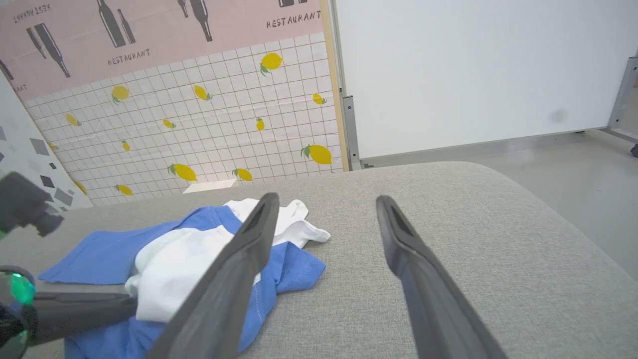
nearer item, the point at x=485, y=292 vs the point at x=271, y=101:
the point at x=485, y=292
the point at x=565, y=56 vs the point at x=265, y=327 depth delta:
0.671 m
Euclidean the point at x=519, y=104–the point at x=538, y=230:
0.982 m
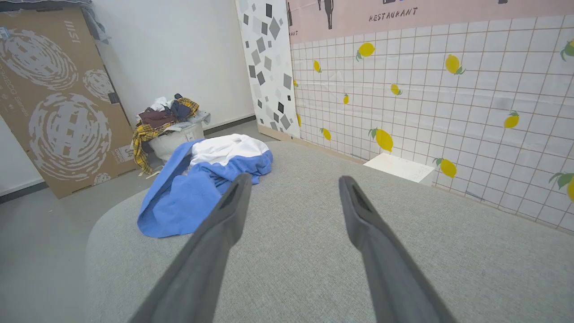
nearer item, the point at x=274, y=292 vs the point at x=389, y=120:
the point at x=274, y=292
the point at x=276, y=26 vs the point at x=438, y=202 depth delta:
0.882 m
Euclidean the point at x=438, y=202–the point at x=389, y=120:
0.645 m
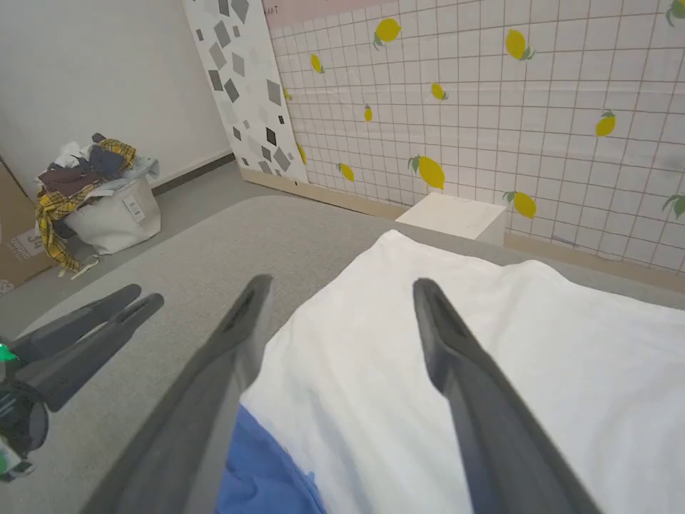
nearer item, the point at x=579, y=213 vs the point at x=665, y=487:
the point at x=665, y=487
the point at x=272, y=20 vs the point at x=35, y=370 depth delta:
0.909 m
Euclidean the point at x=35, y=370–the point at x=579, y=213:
0.943 m
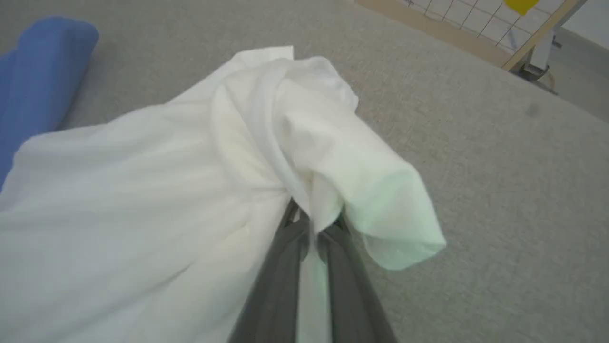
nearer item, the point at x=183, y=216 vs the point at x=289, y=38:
the point at x=183, y=216
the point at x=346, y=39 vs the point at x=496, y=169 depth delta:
0.044 m
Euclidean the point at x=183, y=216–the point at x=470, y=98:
0.218 m
